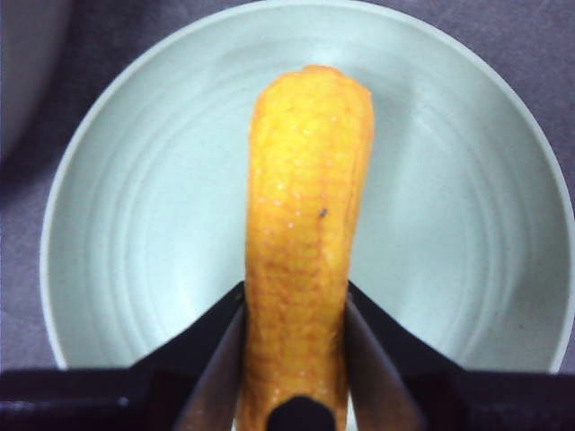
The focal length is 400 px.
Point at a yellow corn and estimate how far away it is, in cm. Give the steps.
Pixel: (312, 121)
Edge pixels: (246, 246), (349, 251)
Apparent size = sqrt((349 - 246)**2 + (251 - 246)**2) = 103 px
Physical size ~ 2.8 cm
Depth = focal length * physical size / apparent size = 400 * 2.8 / 103 = 10.9 cm
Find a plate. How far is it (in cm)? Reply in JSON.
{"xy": [464, 246], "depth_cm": 17.2}
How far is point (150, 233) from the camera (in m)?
0.176
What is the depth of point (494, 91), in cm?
15.5
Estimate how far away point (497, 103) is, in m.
0.156
